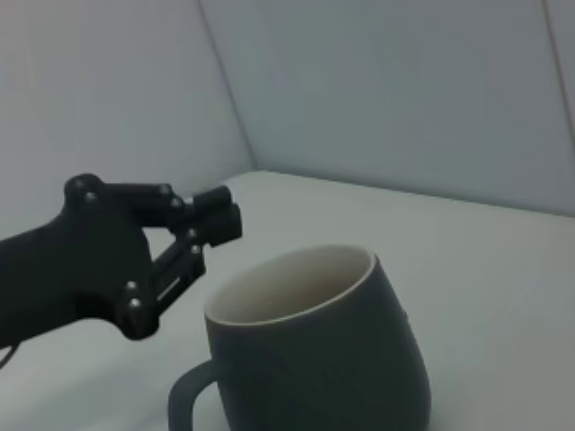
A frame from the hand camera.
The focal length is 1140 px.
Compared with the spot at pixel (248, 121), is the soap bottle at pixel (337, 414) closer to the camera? I can't spot any soap bottle.
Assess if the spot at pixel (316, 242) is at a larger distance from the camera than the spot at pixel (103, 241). Yes
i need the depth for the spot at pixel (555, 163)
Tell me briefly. From the lens, the spot at pixel (555, 163) is about 696 mm away.
